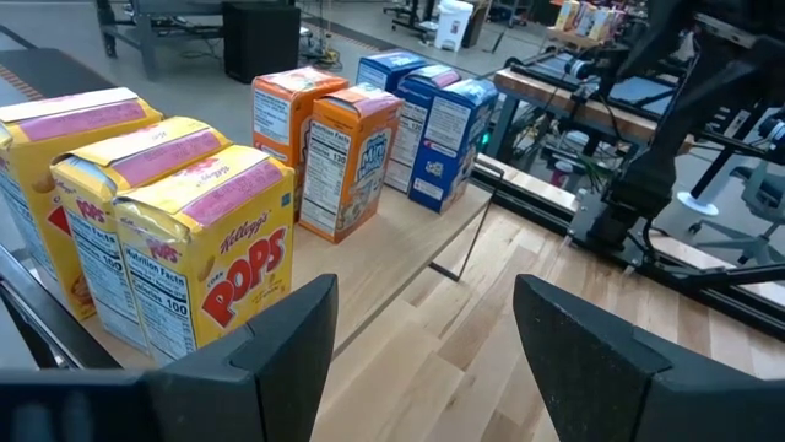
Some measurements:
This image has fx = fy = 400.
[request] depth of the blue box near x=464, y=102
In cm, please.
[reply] 35.8
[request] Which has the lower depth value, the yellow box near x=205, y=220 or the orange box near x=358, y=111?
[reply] yellow box
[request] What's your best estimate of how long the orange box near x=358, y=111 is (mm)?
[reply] 132
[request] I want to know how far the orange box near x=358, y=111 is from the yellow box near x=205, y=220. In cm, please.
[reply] 15.4
